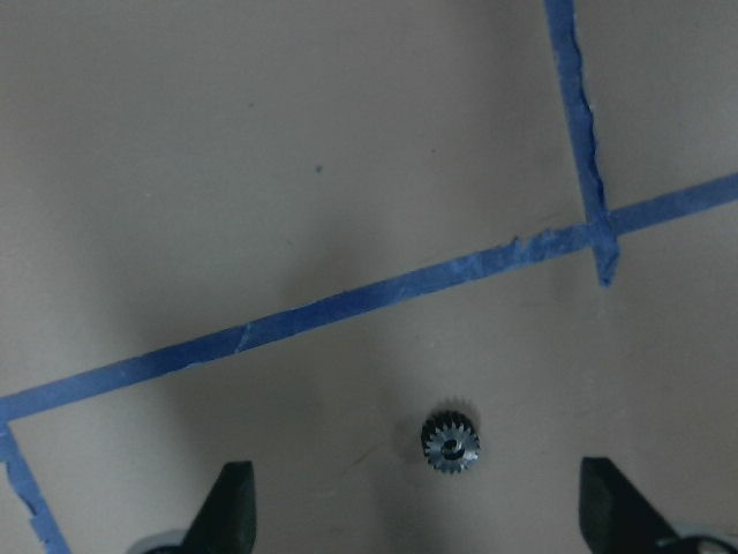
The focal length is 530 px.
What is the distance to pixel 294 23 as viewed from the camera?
0.178 m

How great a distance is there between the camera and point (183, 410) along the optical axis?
0.207 m

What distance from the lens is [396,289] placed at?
0.655ft

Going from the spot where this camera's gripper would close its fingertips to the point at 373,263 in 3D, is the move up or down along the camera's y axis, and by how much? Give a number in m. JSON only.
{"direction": "up", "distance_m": 0.063}

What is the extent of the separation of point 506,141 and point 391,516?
155mm

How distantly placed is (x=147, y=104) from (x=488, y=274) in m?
0.134

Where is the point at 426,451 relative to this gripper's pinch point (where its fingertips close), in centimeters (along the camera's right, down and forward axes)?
(0.9, 1.0, 4.9)

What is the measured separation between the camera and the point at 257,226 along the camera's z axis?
192mm

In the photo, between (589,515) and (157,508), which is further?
(157,508)

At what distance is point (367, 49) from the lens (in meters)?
0.181

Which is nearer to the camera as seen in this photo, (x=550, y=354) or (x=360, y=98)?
(x=360, y=98)

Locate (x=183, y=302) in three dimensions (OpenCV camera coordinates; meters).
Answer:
(-0.069, 0.009, 0.197)

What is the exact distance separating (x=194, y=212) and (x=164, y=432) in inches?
3.42

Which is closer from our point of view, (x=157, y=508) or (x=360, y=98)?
(x=360, y=98)

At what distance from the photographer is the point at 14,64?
177mm

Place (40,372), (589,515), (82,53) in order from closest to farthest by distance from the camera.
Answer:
(589,515) → (82,53) → (40,372)

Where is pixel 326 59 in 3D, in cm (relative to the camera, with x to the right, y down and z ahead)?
(-1.5, -7.4, 18.1)

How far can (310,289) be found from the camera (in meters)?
0.198

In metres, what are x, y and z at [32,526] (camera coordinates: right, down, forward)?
(-0.137, 0.100, 0.215)

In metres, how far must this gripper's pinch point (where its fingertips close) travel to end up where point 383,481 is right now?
0.063

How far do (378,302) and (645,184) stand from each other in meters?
0.106

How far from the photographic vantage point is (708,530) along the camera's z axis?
0.752 feet

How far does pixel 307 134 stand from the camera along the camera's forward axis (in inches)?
7.32

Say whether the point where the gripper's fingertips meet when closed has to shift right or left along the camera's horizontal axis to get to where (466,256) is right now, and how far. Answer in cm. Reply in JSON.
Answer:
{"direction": "right", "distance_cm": 2.2}

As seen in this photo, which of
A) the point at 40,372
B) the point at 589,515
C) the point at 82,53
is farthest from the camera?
the point at 40,372

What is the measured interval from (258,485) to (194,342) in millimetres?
64

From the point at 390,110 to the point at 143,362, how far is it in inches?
5.13
